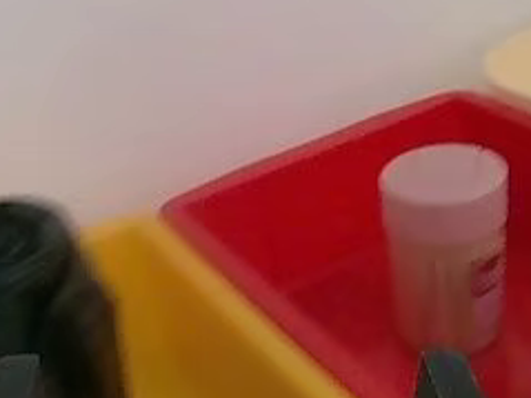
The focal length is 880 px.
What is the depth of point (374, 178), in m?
0.429
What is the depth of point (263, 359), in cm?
29.4
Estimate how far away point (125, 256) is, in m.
0.376
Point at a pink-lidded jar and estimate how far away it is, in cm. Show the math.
Location: (447, 187)
Edge pixels: (389, 247), (503, 247)
Apparent span = 503 - 389 = 114 px
Real span ≈ 4.2 cm
Depth = focal length * real span / apparent span = 880 * 4.2 / 114 = 32.4 cm
